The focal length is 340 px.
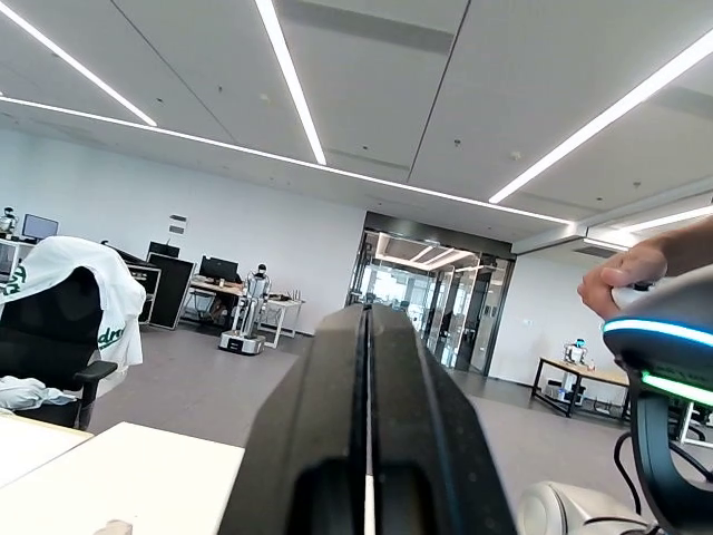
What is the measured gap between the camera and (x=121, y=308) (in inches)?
61.28

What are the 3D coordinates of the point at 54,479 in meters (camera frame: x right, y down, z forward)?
(-0.545, 0.330, 0.586)

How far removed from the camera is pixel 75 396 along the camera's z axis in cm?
141.3

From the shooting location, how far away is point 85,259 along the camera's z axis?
1.493 metres

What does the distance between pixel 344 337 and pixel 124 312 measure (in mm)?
1860

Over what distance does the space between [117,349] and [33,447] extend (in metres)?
1.063

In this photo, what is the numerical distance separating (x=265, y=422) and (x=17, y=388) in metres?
1.779

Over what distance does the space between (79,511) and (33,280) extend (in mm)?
1384

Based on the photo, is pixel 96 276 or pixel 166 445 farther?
pixel 96 276

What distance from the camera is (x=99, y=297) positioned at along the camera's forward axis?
1.533 meters

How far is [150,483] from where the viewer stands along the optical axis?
0.637m

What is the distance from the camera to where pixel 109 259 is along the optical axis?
5.052ft

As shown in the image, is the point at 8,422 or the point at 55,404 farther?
the point at 55,404

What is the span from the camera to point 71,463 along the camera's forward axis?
0.637 meters

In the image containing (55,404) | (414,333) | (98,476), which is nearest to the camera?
(414,333)

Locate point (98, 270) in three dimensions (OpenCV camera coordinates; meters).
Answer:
(-1.175, -0.097, 1.501)

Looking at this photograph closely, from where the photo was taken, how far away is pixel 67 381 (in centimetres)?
141.2

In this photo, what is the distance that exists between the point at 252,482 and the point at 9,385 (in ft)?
5.923

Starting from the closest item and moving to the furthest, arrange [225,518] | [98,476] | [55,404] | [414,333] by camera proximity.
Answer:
[225,518], [414,333], [98,476], [55,404]

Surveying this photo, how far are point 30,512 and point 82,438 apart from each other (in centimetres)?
23.6

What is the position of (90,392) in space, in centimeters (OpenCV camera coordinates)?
(-112.7, 41.5, 139.7)

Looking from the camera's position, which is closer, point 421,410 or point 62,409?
point 421,410

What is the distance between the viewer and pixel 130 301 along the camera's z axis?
1579 mm
